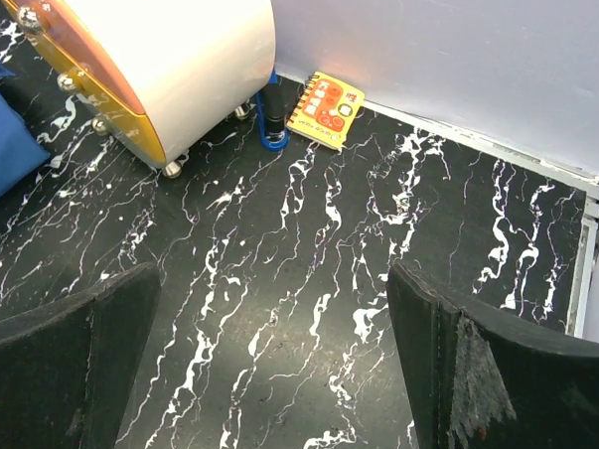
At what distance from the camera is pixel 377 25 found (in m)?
0.47

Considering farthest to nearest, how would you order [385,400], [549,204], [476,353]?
[549,204] → [385,400] → [476,353]

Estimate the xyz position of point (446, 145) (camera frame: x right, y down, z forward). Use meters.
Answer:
(0.208, -0.112, 0.556)

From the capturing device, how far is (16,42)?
0.56m

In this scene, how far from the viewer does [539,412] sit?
2.48 inches

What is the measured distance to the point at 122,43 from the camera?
0.979 ft

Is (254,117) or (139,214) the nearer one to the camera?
(139,214)

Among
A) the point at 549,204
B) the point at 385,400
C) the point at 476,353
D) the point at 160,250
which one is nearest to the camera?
the point at 476,353

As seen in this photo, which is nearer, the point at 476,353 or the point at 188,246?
the point at 476,353

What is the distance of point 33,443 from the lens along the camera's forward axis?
7.4cm

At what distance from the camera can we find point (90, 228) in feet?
1.56

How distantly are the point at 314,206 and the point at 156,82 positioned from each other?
9.80 inches

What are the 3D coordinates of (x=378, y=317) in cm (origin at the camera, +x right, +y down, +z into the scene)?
(9.4, 11.0, 46.6)

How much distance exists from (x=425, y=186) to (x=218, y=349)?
0.34 m

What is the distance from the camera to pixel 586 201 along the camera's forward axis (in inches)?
21.43

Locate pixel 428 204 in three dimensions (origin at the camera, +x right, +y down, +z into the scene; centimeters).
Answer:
(17.2, -2.7, 52.2)

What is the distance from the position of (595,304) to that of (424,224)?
24.1cm

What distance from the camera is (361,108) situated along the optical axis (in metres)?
0.57

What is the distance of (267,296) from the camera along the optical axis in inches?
18.25

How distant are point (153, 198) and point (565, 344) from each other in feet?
1.60

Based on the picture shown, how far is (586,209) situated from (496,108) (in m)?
0.19

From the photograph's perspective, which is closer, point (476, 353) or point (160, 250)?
point (476, 353)

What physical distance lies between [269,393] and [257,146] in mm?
312
